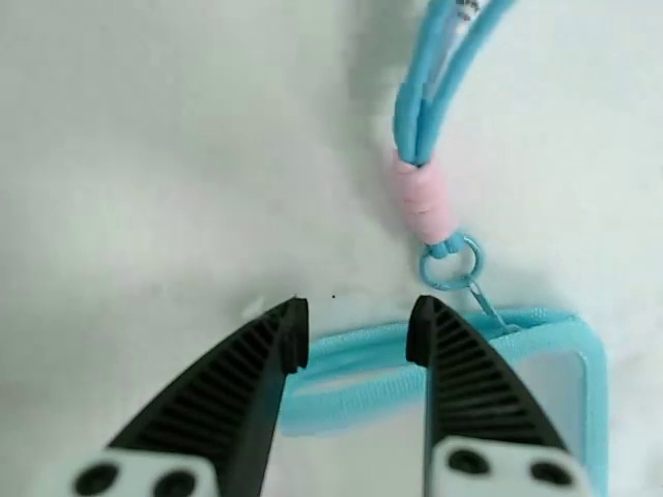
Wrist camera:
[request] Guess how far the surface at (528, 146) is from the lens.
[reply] Close to 0.168 metres.
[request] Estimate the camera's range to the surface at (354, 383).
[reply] 0.198 metres or so.
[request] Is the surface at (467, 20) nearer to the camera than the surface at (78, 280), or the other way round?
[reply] Going with the surface at (467, 20).
